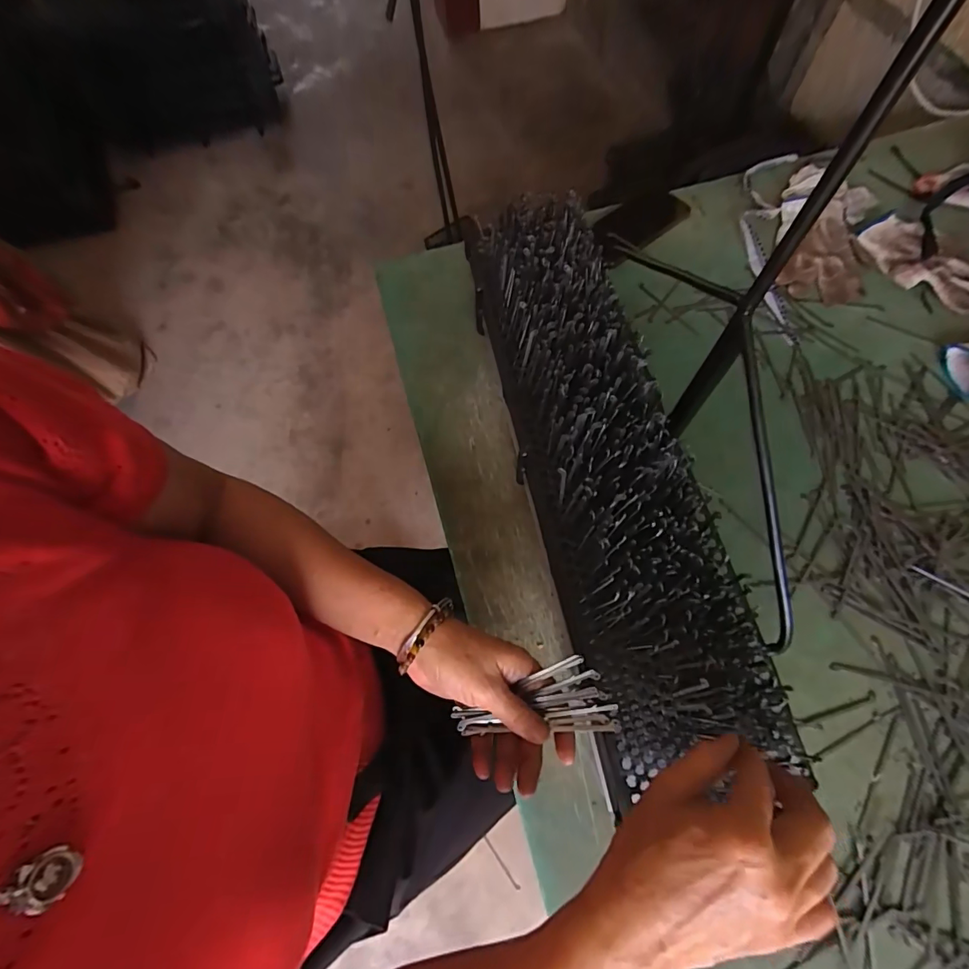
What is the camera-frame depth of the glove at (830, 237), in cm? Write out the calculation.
Edges: (824, 168), (824, 304)
Real span across the view ≈ 18.9 cm
Span in the image = 304 − 168 = 136 px
Focal length ≈ 450 px
Distance = focal length × real span / span in the image = 450 × 18.9 / 136 = 62.5 cm
